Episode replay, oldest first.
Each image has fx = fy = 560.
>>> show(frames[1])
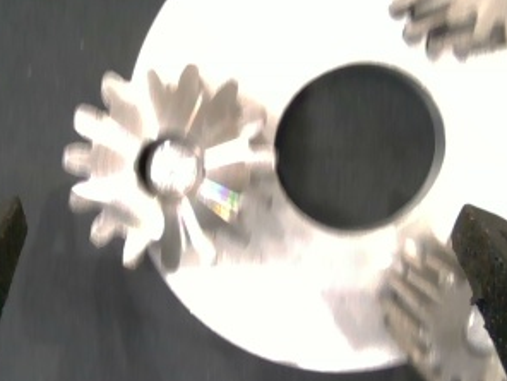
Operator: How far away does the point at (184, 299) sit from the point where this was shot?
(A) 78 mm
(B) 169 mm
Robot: (B)
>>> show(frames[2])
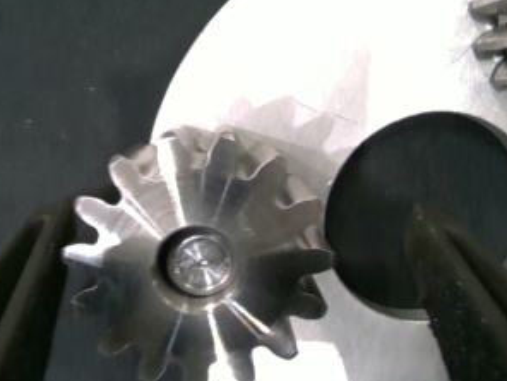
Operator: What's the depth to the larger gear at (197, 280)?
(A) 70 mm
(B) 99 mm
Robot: (B)
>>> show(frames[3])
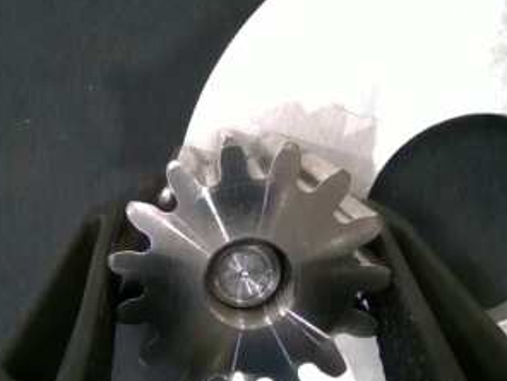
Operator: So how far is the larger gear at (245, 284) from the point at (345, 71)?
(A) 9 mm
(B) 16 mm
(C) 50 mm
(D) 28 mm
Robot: (C)
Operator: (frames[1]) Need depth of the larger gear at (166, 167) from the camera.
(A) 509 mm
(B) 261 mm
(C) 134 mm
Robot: (C)
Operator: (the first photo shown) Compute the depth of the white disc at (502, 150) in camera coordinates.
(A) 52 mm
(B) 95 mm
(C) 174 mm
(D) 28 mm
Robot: (C)
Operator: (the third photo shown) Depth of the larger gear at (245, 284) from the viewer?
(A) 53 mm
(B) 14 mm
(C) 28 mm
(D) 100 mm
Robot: (D)
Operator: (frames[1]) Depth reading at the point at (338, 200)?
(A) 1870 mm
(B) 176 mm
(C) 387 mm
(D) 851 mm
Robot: (B)
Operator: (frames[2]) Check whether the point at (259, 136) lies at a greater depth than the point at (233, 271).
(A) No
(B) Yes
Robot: (B)
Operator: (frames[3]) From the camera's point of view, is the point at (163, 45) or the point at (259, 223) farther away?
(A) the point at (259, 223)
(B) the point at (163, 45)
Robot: (B)
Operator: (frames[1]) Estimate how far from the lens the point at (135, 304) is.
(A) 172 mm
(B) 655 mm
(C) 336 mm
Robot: (A)
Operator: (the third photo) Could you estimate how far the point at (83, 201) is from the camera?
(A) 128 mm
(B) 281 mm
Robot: (A)
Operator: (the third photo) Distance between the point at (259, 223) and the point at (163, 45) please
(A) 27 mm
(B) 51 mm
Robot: (B)
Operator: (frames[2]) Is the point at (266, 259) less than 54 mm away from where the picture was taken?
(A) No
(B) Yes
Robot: (A)
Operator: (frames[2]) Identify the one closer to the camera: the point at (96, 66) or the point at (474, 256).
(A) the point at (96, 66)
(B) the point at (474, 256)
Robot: (B)
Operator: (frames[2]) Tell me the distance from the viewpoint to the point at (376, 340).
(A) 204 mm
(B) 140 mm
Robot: (B)
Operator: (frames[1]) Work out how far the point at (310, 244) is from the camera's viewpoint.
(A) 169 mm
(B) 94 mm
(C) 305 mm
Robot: (A)
